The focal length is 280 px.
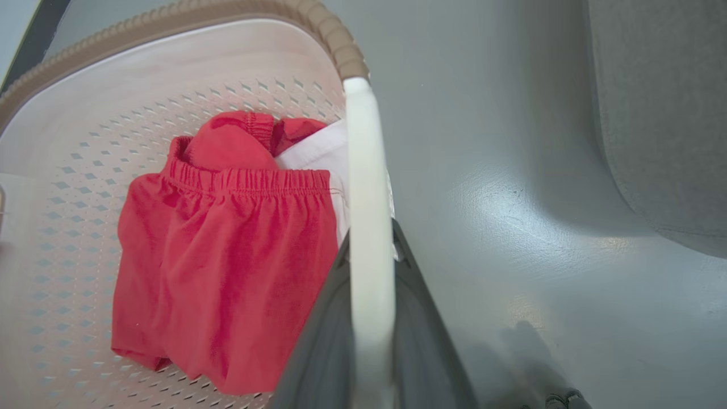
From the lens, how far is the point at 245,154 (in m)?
0.178

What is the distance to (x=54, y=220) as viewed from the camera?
0.653 feet
